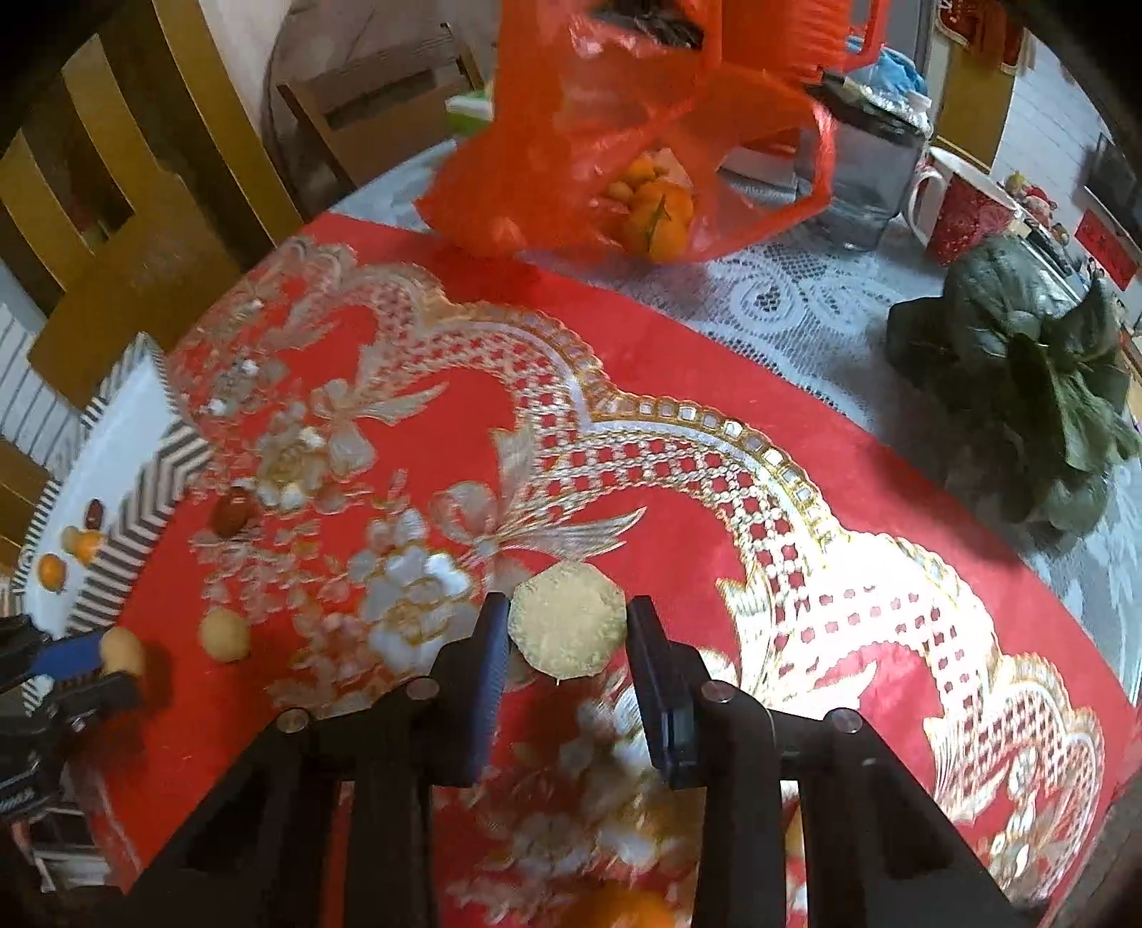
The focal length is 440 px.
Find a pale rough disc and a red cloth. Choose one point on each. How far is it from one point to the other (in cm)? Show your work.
Pale rough disc: at (569, 613), depth ≈ 11.5 cm
Red cloth: at (679, 546), depth ≈ 15.0 cm
Gap across the image ≈ 4.2 cm
Depth gap = 15.0 − 11.5 = 3.5 cm
Straight-line distance = √(gap across the image² + depth gap²) = √(4.2² + 3.5²) = 5.5 cm
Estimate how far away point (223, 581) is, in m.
0.165
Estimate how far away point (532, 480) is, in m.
0.168
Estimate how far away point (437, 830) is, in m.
0.115
